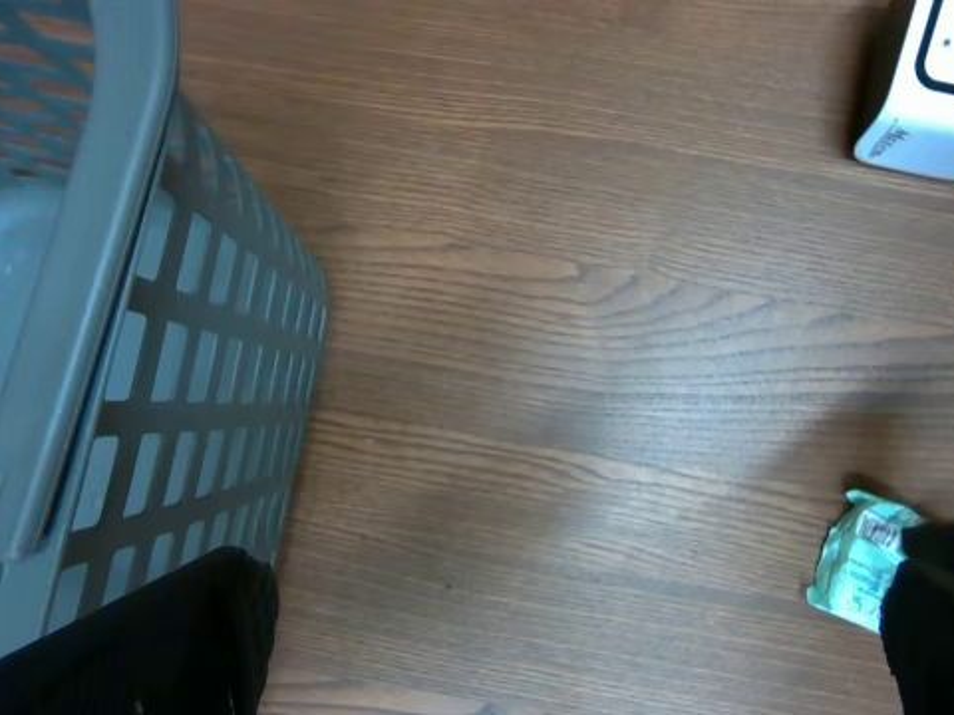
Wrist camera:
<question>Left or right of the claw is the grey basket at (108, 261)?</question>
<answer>left</answer>
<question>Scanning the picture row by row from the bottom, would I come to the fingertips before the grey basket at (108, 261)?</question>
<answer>yes</answer>
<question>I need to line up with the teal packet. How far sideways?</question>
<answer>right: 17.6 cm</answer>
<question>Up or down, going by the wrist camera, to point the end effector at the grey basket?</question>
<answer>up</answer>
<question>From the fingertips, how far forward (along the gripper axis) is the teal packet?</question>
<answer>23.3 cm</answer>
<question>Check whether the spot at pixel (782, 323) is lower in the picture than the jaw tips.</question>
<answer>no</answer>
